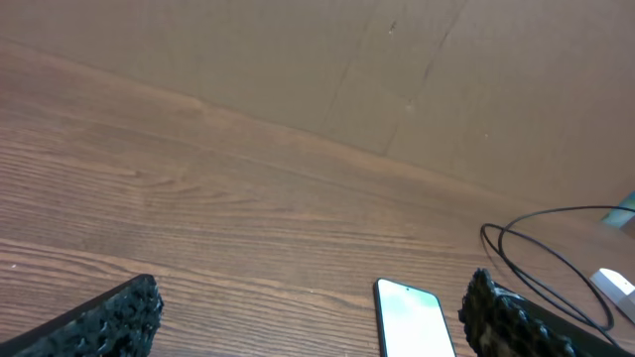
lateral correction for the phone near [411, 320] (cm; positive means right): 9.3
the phone near [411, 320] vert. offset from the gripper axis, wrist cam (cm; use signs: + is up): -19.4
remaining stroke from the jaw tips to the phone near [411, 320] (cm): 15.3
